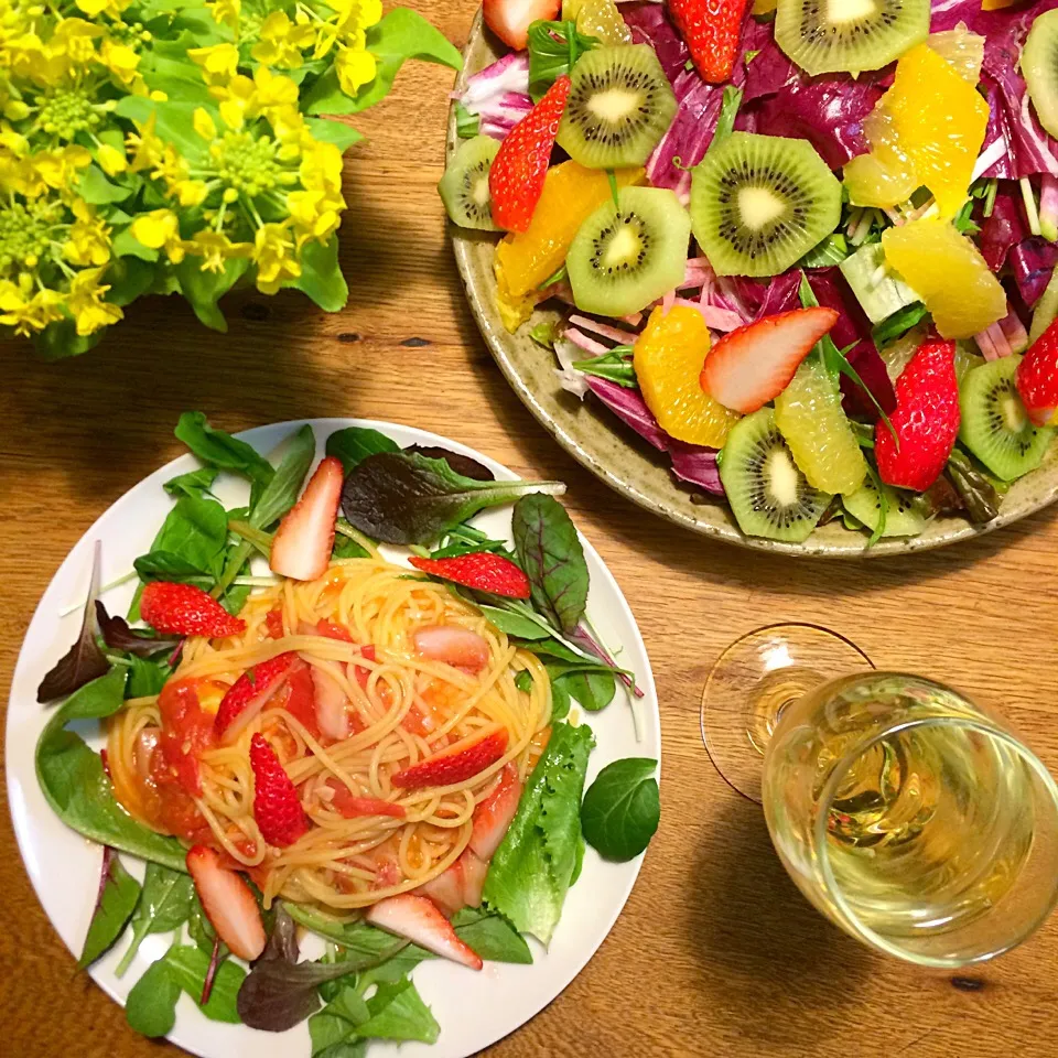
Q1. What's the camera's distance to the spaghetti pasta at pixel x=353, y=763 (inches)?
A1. about 18in

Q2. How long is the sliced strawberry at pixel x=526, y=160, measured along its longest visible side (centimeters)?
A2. about 5cm

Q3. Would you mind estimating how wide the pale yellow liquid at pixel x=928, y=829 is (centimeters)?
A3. about 6cm

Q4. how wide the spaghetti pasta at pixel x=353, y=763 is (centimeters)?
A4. about 14cm

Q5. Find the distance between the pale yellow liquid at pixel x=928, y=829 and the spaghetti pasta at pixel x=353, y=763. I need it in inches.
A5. about 7in

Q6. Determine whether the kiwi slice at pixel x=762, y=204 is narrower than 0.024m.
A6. no

